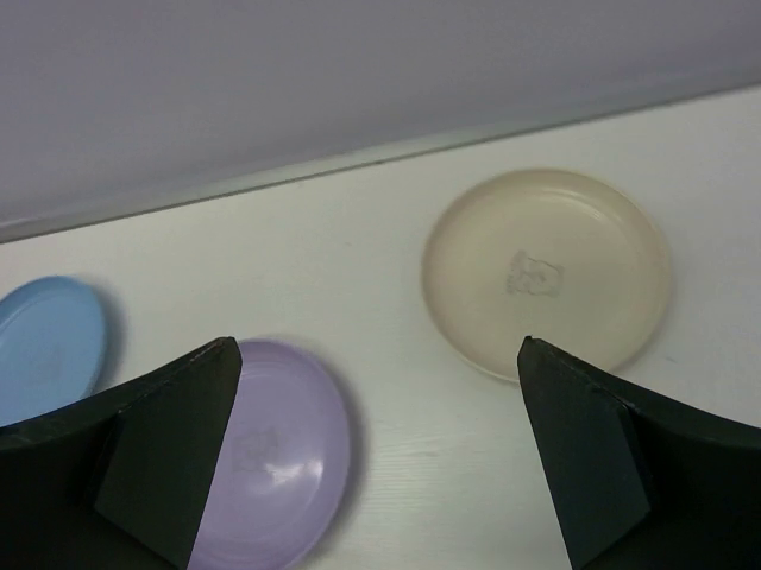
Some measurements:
1. Let me know the depth of the purple plate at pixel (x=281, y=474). Roughly is fine.
roughly 400 millimeters
2. need to line the fingers up with the purple plate, which way, left or right?
left
